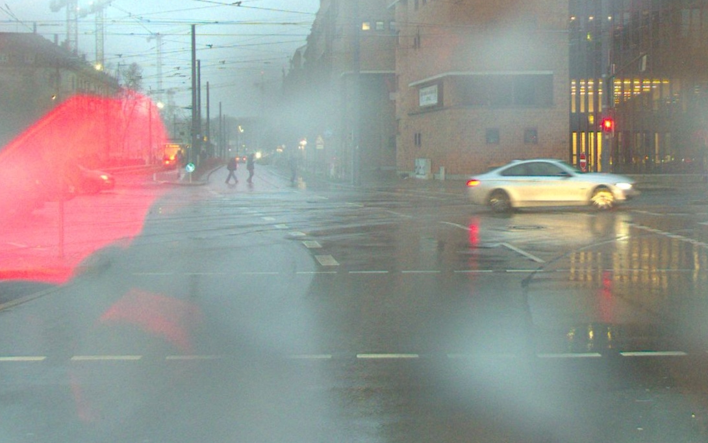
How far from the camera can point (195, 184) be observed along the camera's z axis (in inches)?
2282

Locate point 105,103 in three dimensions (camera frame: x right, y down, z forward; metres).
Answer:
(-2.64, -1.21, 11.48)

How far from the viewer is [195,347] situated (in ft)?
27.5

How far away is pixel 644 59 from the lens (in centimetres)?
5075

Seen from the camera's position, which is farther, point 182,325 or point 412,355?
point 182,325

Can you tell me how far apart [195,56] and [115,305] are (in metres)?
47.8

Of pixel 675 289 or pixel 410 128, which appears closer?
pixel 675 289

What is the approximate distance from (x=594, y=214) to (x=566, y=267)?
2780mm

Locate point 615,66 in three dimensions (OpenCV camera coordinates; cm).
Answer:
(1447, -815, 5674)

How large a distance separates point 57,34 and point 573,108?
2255 inches

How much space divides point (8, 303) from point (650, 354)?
6.54m

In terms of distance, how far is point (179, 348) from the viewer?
8306mm

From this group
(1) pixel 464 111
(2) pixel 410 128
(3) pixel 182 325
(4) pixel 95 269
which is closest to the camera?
(3) pixel 182 325

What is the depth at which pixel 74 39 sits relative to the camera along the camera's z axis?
11256mm

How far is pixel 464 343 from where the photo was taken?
8490 mm

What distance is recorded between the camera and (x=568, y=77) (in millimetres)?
65134

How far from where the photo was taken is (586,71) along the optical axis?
64.9 meters

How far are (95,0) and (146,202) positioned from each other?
47150 mm

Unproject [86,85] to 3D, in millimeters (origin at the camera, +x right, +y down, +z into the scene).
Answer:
(-2781, -1361, 11216)

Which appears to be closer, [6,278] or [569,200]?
[6,278]

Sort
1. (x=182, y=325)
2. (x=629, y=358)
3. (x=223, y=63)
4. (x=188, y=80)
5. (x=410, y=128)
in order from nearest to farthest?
(x=629, y=358) → (x=182, y=325) → (x=223, y=63) → (x=188, y=80) → (x=410, y=128)

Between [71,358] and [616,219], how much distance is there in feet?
69.5

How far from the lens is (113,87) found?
11.4m
